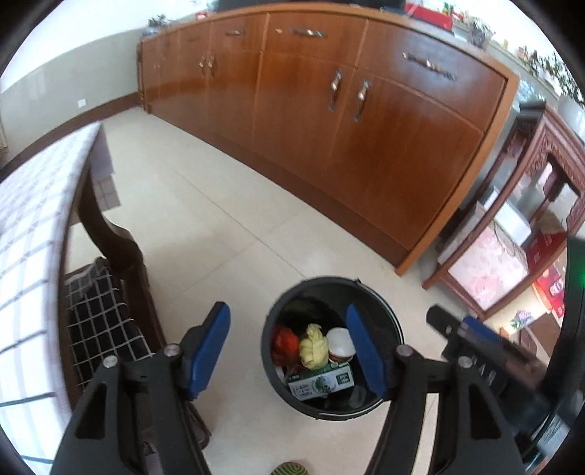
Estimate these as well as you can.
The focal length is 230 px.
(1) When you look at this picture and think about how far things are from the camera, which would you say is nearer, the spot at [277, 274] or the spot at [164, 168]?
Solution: spot at [277, 274]
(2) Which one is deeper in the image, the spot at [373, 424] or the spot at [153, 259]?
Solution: spot at [153, 259]
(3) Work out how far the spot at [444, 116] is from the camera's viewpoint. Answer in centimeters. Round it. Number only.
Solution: 37
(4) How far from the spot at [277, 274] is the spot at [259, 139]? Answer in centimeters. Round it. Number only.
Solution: 57
